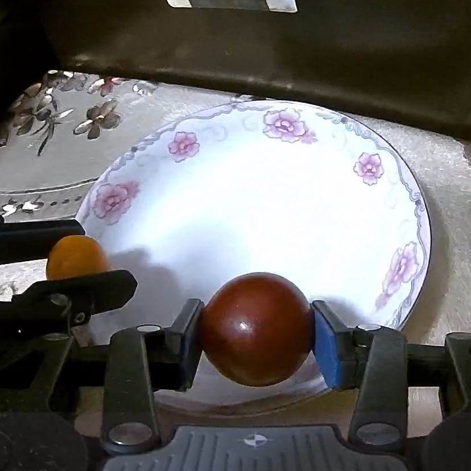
(1) Width of the dark red tomato at <256, 332> please. [centimeters] Tell me briefly.
Solution: Roughly 3.6 cm.
(2) How far from the white floral plate at <291, 190> is the dark red tomato at <256, 332>? [centimeters] Tell me briefly.
Solution: Best guess: 12.9 cm.
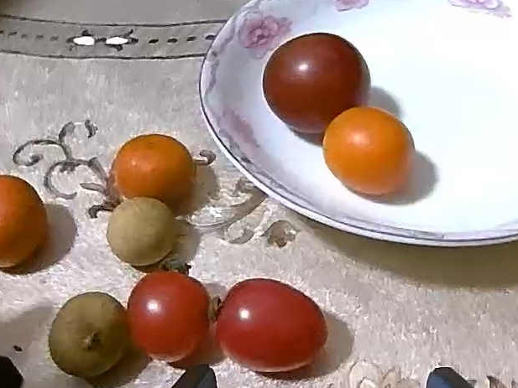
(3) How far from the dark red tomato at <271, 328> is the small orange fruit at <1, 211>? [centimeters] Tell me briefly.
Solution: Best guess: 11.2 cm.
